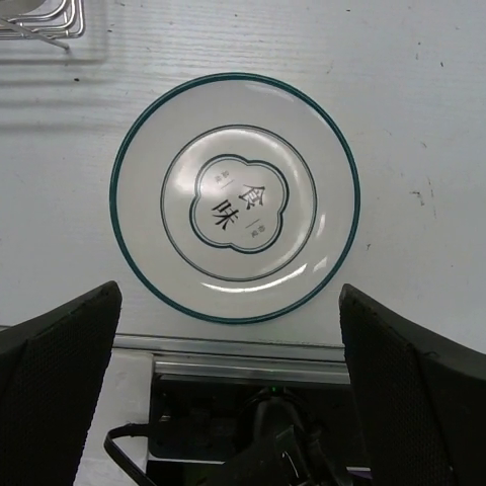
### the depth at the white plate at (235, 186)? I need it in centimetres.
29.6

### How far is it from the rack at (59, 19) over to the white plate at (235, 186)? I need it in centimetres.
17.3

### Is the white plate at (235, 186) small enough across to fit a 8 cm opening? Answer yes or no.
No

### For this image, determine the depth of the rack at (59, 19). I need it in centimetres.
28.1

